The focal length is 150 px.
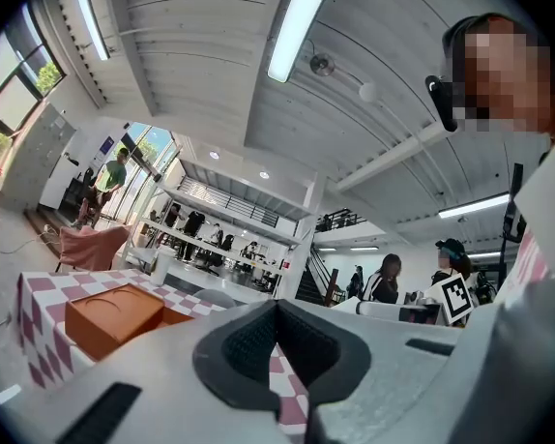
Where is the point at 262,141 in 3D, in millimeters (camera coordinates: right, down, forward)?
(-256, -1415, 2390)

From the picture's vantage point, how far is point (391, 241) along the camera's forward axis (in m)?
4.223

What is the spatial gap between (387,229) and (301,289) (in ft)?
10.706

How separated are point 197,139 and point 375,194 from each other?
3.563m

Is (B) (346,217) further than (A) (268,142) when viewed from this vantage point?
Yes

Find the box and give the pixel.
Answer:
[107,315]

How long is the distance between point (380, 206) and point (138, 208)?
8624 mm

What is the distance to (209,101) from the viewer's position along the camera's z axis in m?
1.753

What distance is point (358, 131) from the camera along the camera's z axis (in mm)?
1626

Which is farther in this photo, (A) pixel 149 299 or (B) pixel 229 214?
(B) pixel 229 214

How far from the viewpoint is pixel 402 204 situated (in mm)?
2524

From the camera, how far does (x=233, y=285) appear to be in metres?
1.827

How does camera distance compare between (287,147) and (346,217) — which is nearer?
(287,147)

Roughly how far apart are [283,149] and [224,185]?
4.040 ft

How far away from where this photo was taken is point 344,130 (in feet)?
5.556

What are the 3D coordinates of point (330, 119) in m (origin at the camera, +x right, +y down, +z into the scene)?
(0.683, -1.330, 1.631)

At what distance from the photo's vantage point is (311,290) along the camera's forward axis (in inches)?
190.70

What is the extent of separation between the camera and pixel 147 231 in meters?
4.791
